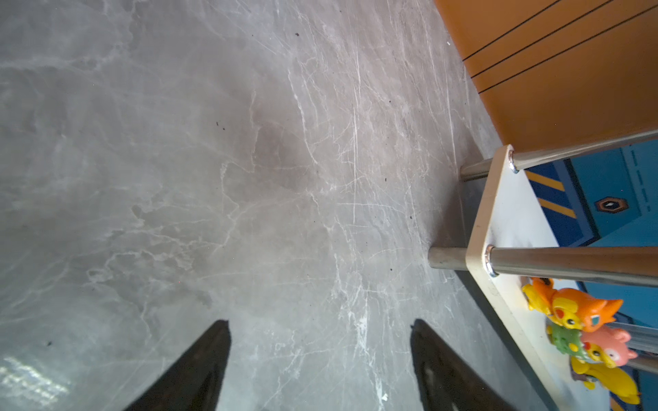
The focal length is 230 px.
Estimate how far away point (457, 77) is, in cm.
41.1
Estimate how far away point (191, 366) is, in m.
0.069
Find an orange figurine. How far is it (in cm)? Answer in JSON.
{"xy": [572, 309], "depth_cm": 22.7}
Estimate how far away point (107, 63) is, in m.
0.140
